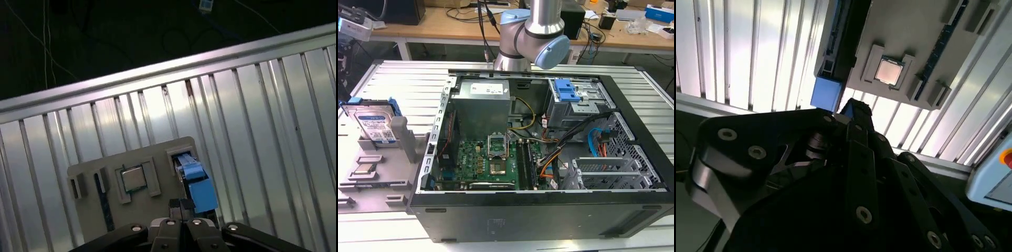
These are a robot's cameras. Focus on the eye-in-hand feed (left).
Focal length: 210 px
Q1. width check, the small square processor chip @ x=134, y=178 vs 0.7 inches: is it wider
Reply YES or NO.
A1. YES.

